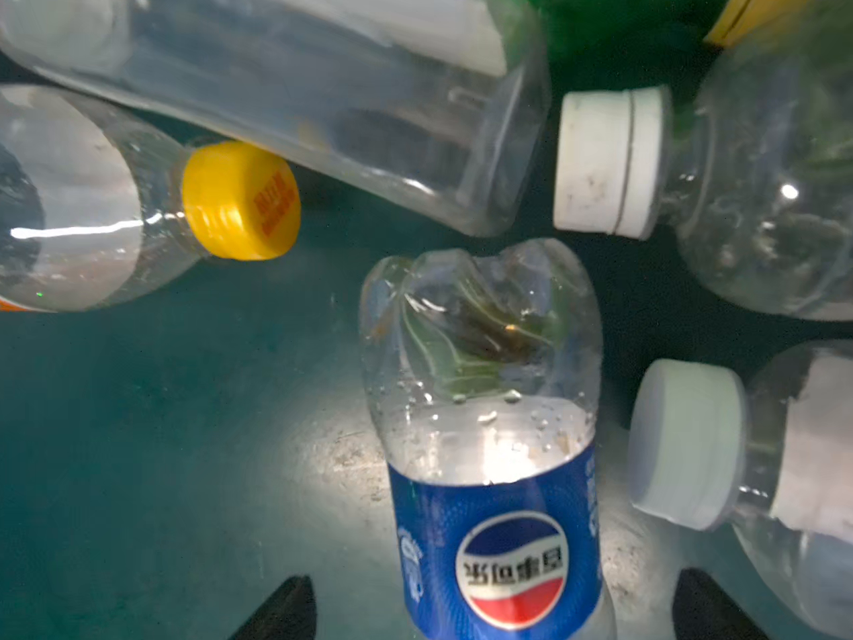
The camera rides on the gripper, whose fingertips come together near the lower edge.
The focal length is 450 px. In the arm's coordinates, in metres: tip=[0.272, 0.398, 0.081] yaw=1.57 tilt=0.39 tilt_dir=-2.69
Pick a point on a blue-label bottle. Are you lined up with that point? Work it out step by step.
Blue-label bottle: at (481, 360)
Where the gripper would land: (477, 586)
Error right in the picture ~ 0.001 m
Error up in the picture ~ 0.046 m
Picture right, in the arm's axes = (cos(yaw), sin(yaw)) = (cos(1.57), sin(1.57)) = (0.001, 1.000)
Picture up, in the arm's axes = (-sin(yaw), cos(yaw)) = (-1.000, 0.001)
Move = error right * picture right + error up * picture up = 0.001 * (0.001, 1.000) + 0.046 * (-1.000, 0.001) = (-0.046, 0.001) m
New position = tip + move = (0.272, 0.398) + (-0.046, 0.001) = (0.226, 0.399) m
Distance to move = sqrt((-0.046)**2 + 0.001**2) = 0.046 m
Lined up (within 0.02 m)? 0.046 >= 0.02, so no
